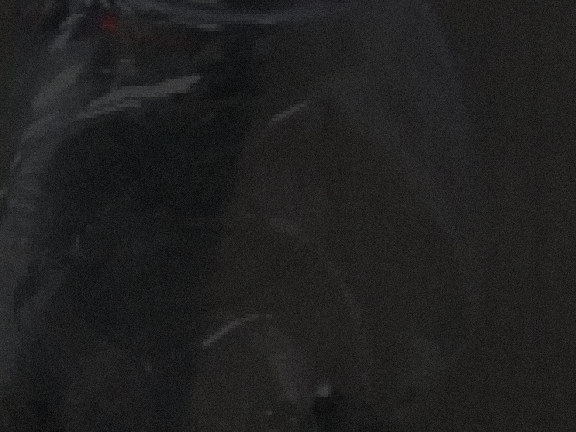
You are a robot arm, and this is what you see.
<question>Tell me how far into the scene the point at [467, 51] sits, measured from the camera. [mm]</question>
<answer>Somewhere near 484 millimeters.</answer>
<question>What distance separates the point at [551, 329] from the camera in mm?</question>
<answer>Somewhere near 393 millimeters.</answer>
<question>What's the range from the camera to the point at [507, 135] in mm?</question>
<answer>It's roughly 454 millimeters from the lens.</answer>
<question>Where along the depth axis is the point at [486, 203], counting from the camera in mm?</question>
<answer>Somewhere near 429 millimeters.</answer>
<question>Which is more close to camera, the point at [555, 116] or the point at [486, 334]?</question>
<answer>Closer: the point at [486, 334]</answer>
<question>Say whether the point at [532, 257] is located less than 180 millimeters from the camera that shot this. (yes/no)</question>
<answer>no</answer>
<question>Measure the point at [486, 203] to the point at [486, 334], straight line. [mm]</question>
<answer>Just about 78 millimeters.</answer>
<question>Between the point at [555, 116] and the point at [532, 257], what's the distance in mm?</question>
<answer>About 96 millimeters apart.</answer>
